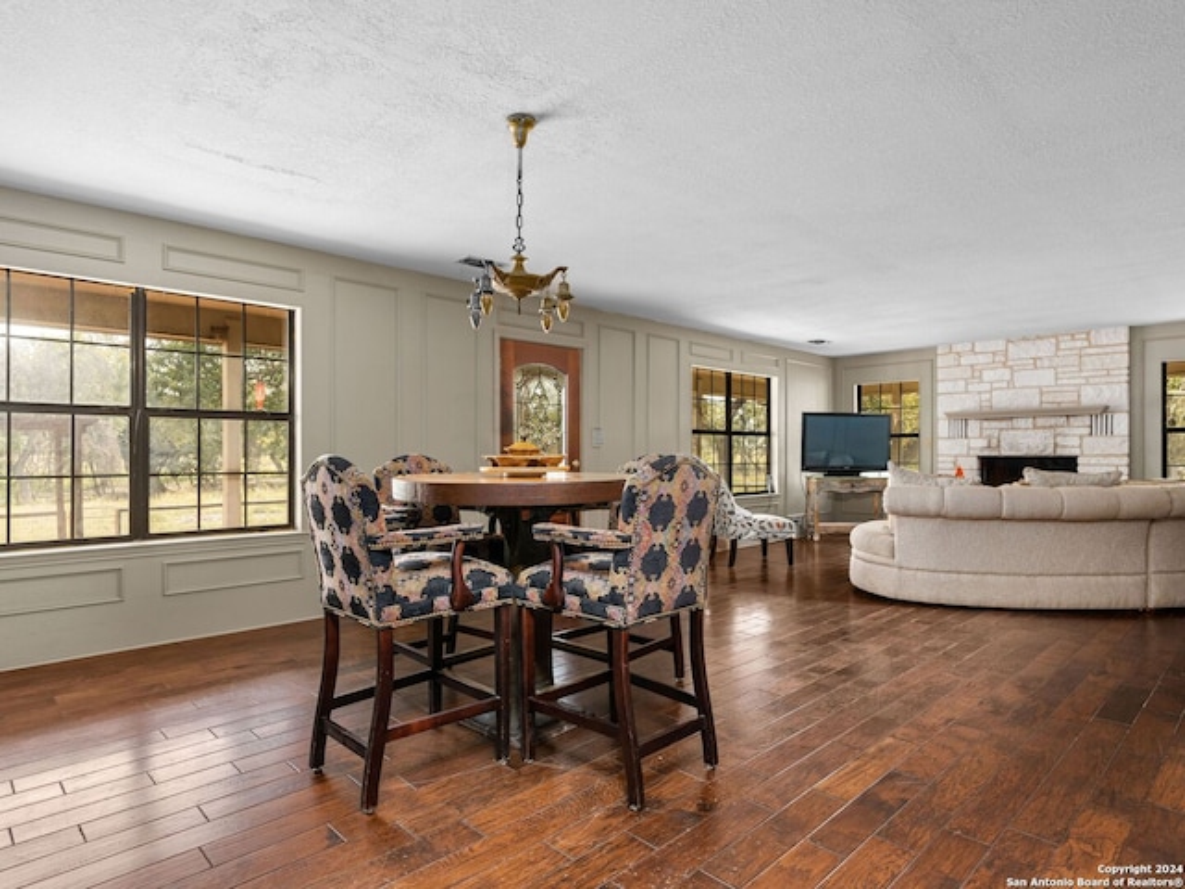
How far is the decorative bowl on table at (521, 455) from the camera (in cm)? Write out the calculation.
Endpoints: (487, 456), (564, 457)
Real span ≈ 30.5 cm
Span in the image = sqrt((564 - 487)^2 + (457 - 456)^2) = 77 px
Focal length ≈ 740 px
Distance from the camera = focal length * real span / span in the image = 740 * 30.5 / 77 = 293.1 cm
